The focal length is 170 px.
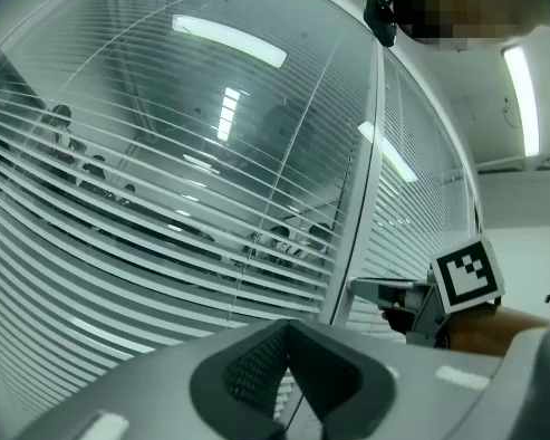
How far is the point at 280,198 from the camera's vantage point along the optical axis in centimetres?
26.3

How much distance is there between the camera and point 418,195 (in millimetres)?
451

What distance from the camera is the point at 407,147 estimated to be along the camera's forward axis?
46.5 cm

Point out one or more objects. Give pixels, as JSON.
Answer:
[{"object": "blinds", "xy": [78, 146]}]

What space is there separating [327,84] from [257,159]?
28.8 cm

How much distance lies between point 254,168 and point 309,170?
0.098 meters

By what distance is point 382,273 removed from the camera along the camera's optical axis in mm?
334

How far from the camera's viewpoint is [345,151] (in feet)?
1.072

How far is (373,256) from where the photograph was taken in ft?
1.068

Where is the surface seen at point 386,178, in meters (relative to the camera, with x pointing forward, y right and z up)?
(0.380, 0.285, 0.115)

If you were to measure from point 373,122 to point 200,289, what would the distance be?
1.663ft

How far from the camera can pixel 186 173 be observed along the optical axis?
214 millimetres

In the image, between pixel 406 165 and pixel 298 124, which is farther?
pixel 406 165

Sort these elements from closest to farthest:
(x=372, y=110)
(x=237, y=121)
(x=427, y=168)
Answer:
1. (x=237, y=121)
2. (x=372, y=110)
3. (x=427, y=168)

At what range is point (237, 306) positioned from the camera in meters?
0.211

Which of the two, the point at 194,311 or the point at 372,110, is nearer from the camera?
the point at 194,311

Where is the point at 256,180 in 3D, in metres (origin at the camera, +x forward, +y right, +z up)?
(0.251, -0.028, 0.059)
